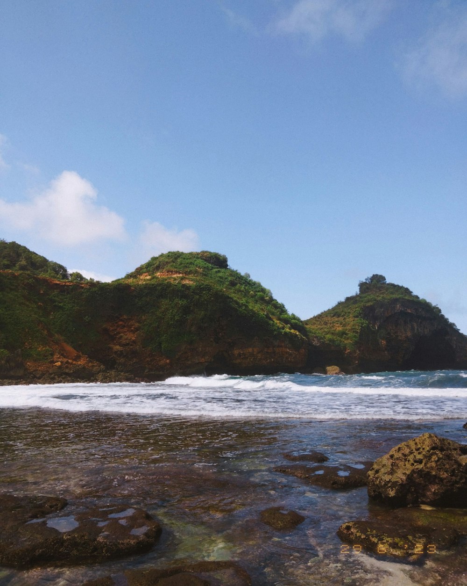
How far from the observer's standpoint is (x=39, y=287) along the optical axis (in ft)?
122

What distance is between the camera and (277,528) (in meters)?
3.76

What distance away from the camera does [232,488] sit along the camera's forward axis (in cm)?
493

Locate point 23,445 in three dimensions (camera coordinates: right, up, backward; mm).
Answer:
(-4018, -2914, -7379)

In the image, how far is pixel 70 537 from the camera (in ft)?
10.9

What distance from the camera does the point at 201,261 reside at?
200 feet

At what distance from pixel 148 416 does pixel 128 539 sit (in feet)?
27.2

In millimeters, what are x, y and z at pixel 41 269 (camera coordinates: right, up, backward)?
(-25734, 3189, -51625)

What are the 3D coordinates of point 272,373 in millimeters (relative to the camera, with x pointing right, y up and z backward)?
(4500, -9437, -45031)

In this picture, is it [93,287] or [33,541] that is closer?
[33,541]

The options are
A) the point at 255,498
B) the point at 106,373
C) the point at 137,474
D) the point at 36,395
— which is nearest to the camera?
the point at 255,498

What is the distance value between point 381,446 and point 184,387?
20540 millimetres

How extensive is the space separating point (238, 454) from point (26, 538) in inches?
152

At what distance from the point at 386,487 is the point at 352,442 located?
315 cm

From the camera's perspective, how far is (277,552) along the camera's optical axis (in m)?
3.29

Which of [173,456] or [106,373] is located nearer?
[173,456]

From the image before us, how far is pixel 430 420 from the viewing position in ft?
33.2

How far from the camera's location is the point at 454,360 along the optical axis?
216ft

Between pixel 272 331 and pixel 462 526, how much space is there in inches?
1560

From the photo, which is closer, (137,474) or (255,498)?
(255,498)

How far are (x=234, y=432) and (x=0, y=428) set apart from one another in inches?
227

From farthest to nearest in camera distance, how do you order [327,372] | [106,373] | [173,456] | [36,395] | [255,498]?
1. [327,372]
2. [106,373]
3. [36,395]
4. [173,456]
5. [255,498]

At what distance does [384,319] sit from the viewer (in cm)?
5841
